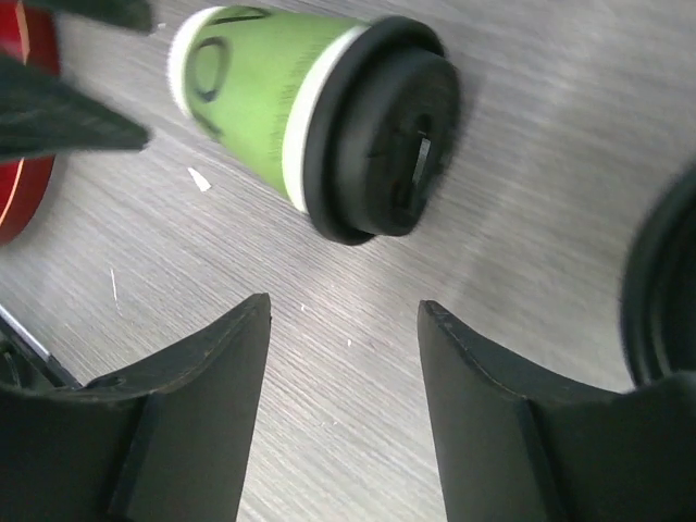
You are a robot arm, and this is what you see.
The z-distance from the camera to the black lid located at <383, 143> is 14.4 cm.
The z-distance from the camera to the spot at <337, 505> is 24.9 cm.
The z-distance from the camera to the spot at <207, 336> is 10.4 cm.
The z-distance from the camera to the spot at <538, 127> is 18.8 cm.
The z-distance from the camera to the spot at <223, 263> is 27.3 cm.
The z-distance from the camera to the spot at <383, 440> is 23.3 cm.
